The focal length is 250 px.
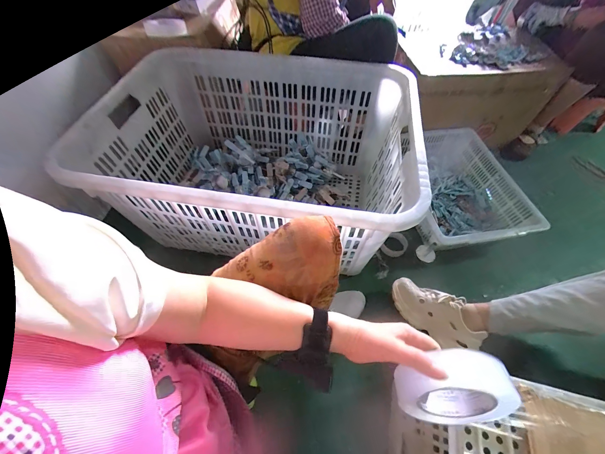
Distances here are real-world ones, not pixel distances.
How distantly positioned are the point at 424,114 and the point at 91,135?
1.100 m

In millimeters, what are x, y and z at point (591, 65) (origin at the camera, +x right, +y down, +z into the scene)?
(1030, -578, 908)

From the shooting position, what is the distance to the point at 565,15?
38.34 inches

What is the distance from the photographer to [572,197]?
107.5 centimetres

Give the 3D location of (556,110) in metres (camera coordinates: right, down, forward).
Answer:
(1.035, -0.476, 1.035)

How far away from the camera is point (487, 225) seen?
0.918 m

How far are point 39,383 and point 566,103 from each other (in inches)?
62.66

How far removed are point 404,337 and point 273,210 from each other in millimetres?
295

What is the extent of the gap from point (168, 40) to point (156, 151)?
1.121 feet

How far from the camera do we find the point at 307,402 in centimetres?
69.1

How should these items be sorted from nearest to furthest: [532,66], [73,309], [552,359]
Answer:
[73,309] → [552,359] → [532,66]

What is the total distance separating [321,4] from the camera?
0.748 m

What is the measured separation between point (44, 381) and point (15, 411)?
1.6 cm

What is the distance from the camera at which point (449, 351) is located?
28.1 cm

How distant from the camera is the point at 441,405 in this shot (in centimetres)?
32.8

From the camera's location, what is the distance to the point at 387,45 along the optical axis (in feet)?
2.378

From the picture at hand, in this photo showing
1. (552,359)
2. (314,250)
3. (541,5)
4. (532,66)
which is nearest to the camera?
(314,250)

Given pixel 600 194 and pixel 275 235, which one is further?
pixel 600 194

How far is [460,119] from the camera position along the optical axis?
1.036m

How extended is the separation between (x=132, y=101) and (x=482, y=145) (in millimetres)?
1271

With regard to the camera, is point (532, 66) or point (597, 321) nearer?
point (597, 321)

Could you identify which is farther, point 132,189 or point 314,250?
point 132,189

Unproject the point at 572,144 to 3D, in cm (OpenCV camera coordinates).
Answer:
(132.9, -40.6, 125.3)
